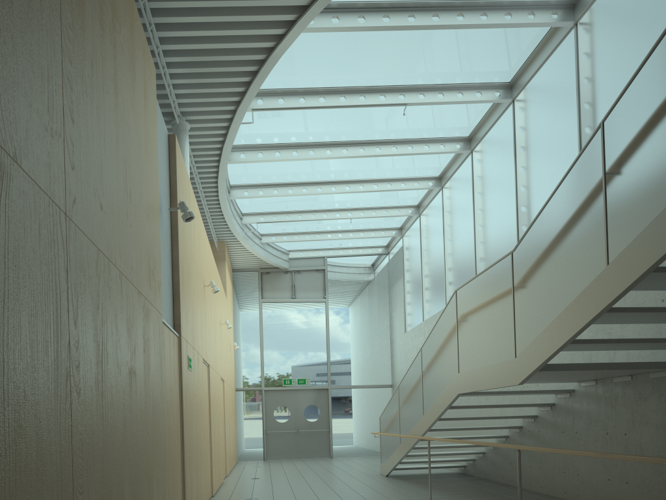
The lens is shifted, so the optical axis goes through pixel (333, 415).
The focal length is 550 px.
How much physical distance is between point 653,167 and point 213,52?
512cm

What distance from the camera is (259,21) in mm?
5862

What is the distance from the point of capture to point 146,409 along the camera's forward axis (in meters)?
3.86

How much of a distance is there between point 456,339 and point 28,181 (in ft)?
17.5

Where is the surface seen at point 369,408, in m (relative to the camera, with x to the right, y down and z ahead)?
(1.12, -0.21, 16.77)

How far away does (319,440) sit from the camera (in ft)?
54.5

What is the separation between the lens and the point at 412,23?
6493 mm

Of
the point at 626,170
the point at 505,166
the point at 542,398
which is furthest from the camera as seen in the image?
the point at 505,166

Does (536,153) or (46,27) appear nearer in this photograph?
(46,27)

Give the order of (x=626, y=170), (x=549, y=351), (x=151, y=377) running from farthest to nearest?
(x=549, y=351)
(x=151, y=377)
(x=626, y=170)

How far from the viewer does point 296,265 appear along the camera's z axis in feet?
54.3

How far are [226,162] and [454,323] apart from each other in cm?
488

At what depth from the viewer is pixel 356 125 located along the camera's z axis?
30.2ft

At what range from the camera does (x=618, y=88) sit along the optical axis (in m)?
5.99

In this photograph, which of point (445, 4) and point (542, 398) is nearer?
point (445, 4)

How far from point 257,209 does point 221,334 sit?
11.6 ft

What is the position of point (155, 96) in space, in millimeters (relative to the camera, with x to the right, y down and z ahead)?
(-1467, -2627, 4557)

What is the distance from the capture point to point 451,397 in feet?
22.6

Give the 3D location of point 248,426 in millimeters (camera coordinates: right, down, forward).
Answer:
(-2488, 311, 16325)

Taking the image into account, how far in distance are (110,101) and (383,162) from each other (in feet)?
28.1

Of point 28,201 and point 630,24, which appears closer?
point 28,201

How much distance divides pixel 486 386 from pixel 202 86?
5077mm

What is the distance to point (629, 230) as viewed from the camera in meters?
3.51
